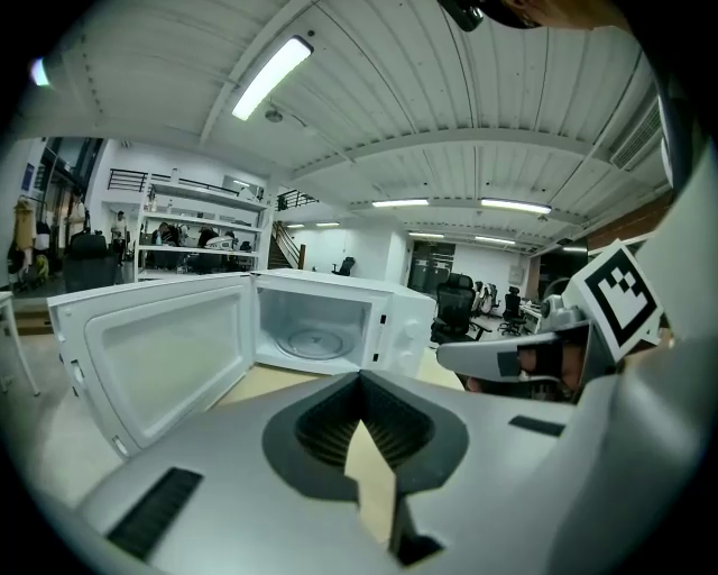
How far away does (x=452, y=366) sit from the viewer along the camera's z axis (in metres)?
0.139

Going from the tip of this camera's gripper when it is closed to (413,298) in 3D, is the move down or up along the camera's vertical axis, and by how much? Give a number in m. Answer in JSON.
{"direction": "up", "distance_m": 0.032}

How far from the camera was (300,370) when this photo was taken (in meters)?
0.424

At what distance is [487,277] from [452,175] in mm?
3573

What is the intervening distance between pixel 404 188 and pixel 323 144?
196.6 cm

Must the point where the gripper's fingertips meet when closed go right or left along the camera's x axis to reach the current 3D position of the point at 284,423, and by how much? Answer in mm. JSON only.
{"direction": "left", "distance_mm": 34}

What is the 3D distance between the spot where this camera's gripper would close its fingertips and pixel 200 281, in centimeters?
28.0

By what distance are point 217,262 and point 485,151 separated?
178.95 inches

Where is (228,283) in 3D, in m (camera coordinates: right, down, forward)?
(-0.245, -0.009, 0.277)

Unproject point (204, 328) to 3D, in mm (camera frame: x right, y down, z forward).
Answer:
(-266, 70, 233)

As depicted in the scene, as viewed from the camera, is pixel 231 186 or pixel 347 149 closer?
pixel 347 149

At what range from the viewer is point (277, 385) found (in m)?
0.348

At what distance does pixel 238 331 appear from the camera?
12.89 inches

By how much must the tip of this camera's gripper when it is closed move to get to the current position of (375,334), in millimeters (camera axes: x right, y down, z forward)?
(35, 57, 288)

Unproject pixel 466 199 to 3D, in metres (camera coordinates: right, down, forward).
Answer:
(2.427, -1.983, 3.148)

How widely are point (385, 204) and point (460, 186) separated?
1.599 metres

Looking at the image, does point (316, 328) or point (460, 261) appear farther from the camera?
point (460, 261)

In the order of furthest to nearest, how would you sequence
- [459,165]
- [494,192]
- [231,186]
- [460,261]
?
1. [460,261]
2. [231,186]
3. [494,192]
4. [459,165]

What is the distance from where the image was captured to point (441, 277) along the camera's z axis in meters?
4.961

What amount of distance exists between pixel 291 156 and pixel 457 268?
5278mm

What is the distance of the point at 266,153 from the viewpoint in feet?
7.740

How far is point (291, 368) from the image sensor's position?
16.61 inches

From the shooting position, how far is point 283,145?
7.136 feet

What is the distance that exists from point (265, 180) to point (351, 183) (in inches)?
72.79

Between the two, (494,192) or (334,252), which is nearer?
(494,192)

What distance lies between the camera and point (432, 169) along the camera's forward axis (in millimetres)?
2430

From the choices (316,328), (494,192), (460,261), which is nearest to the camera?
(316,328)
